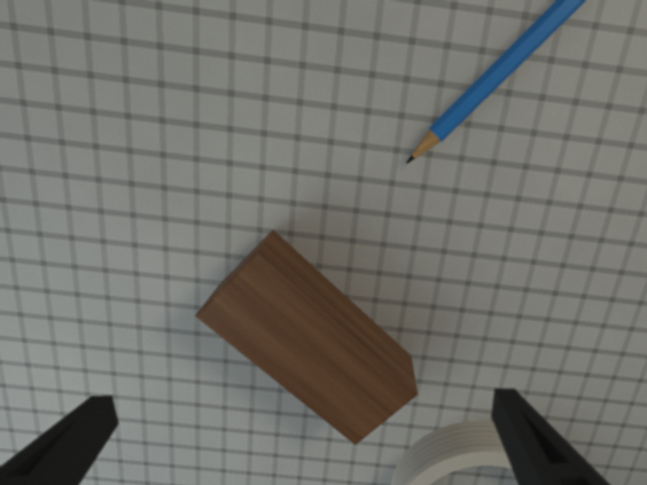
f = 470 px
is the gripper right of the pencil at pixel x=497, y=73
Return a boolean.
False

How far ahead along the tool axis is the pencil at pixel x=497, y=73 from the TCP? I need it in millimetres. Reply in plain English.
Measured along the approach axis, the fingertips are short of the pencil at pixel x=497, y=73 by 125mm.

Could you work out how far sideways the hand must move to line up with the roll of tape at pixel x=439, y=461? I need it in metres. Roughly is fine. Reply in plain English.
The lateral shift required before the jaws line up with the roll of tape at pixel x=439, y=461 is 0.05m right.

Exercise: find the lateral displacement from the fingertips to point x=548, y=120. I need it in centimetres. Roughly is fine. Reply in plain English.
In the left-right direction, point x=548, y=120 is displaced from the claw by 10cm right.

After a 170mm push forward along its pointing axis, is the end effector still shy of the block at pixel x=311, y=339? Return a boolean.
False

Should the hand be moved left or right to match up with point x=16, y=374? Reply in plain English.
To reach point x=16, y=374, the hand has to go left.

